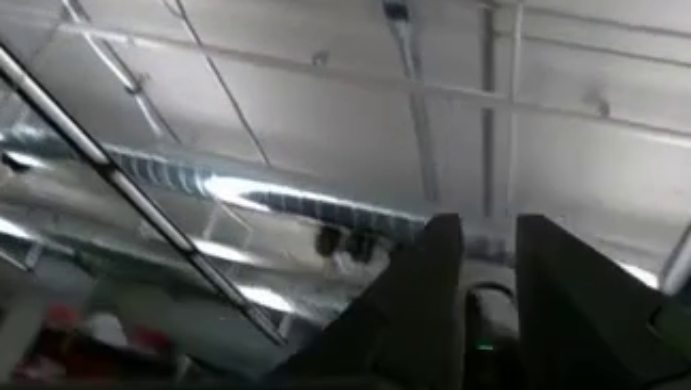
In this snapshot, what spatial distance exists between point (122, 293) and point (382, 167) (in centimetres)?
256.4

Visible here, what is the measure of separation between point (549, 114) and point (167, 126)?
8.017 feet

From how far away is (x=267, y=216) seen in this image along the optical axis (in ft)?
15.765

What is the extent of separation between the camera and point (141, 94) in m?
4.228

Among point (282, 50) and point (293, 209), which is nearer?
point (282, 50)

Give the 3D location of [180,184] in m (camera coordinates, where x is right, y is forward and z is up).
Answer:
(-1.001, 4.426, 0.077)

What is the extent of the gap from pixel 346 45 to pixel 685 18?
4.952ft

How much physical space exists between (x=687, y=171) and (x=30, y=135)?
3.872m

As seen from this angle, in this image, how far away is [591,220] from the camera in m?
3.877

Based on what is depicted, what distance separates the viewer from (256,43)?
135.49 inches

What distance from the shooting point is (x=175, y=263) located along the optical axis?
530.2 centimetres

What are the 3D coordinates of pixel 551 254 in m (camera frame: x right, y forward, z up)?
(0.027, 0.088, -0.008)

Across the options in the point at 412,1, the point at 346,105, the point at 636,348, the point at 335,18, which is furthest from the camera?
the point at 346,105

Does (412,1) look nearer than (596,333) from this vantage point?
No

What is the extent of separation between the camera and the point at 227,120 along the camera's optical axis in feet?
13.744

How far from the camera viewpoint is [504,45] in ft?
9.351

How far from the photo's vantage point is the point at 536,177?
372.9 cm

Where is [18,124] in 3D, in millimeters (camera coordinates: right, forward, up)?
(-2032, 4568, 455)

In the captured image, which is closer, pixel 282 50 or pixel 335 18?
pixel 335 18

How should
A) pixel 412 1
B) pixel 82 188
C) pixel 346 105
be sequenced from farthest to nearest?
pixel 82 188 > pixel 346 105 > pixel 412 1

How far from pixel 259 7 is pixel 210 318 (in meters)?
3.004

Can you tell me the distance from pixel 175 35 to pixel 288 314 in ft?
8.181

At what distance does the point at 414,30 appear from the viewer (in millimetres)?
2919
